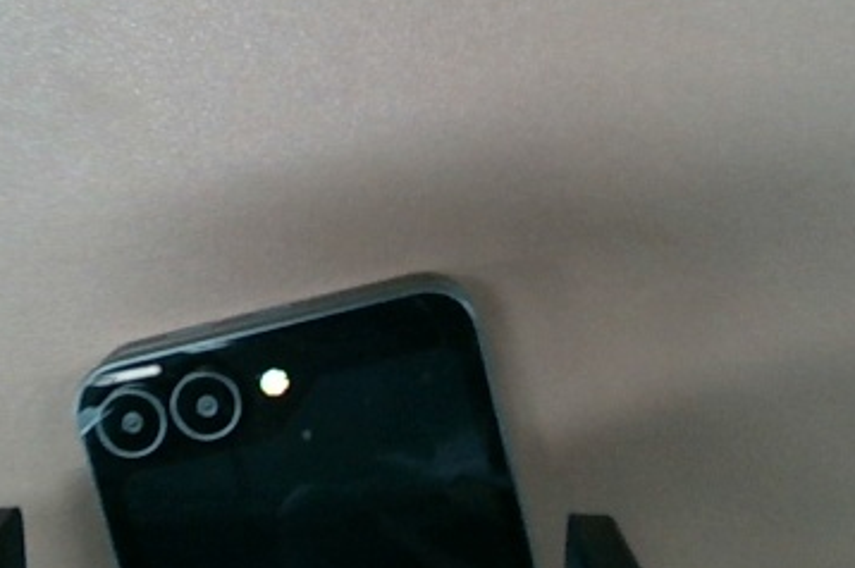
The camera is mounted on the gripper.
For the jaws to reach the slim phone, they need to travel 0 mm left, 11 mm up and 3 mm forward.
